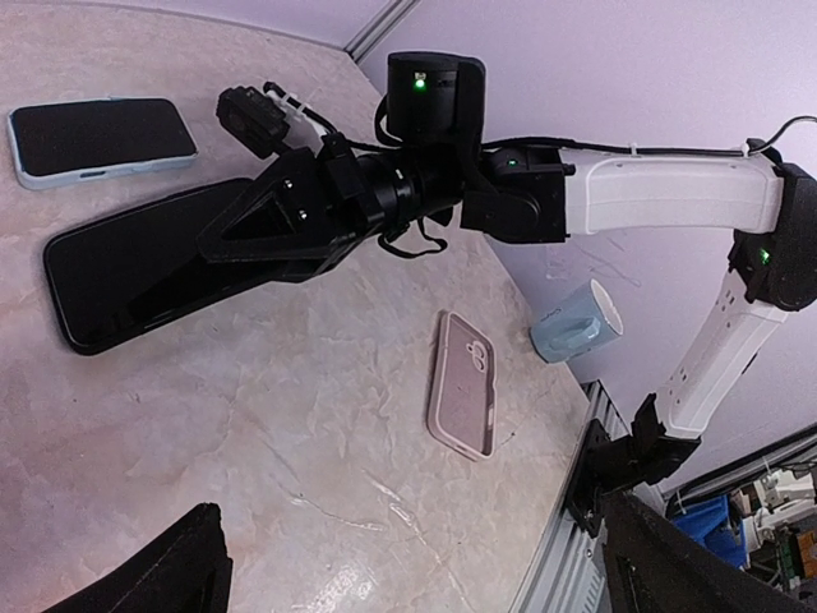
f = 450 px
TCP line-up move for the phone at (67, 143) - left 234 mm, then up 86 mm
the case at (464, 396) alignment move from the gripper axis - right 52 mm, then down 175 mm
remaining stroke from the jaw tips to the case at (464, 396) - 280 mm
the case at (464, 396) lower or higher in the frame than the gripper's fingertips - higher
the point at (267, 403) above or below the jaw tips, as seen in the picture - above
